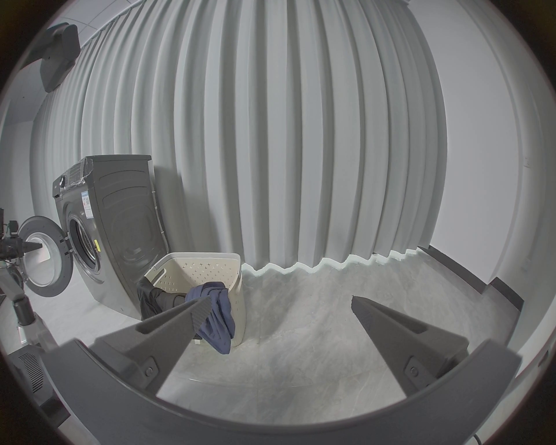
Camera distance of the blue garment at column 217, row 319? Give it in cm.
It's roughly 37.2 cm from the lens.
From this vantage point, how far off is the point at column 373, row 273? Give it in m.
Roughly 0.972 m from the viewpoint.
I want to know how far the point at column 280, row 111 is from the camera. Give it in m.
0.737 m from the camera.
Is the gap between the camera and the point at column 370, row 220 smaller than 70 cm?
No
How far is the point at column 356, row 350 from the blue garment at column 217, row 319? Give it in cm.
Roughly 59.7 cm.
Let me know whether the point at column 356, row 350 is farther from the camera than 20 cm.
Yes
